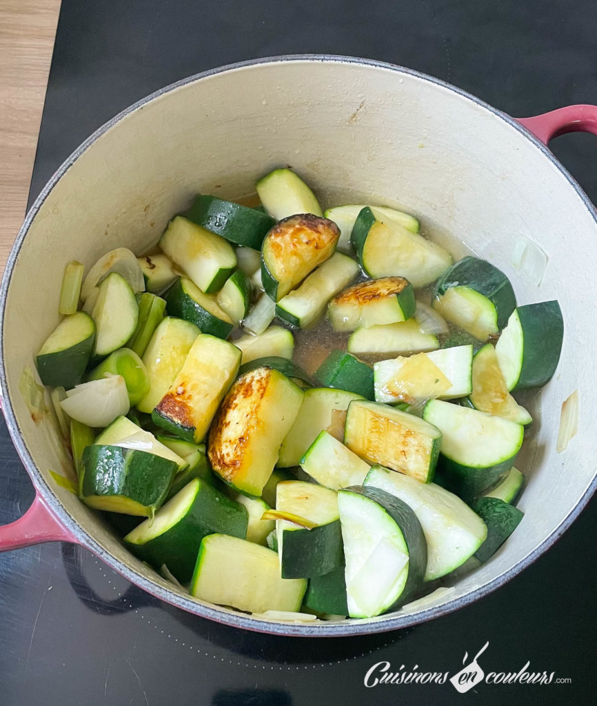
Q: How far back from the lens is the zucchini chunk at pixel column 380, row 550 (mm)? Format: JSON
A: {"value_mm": 401}
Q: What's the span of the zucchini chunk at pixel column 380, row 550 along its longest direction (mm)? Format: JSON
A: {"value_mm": 50}
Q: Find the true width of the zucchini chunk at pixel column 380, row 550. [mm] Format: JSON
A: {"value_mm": 33}
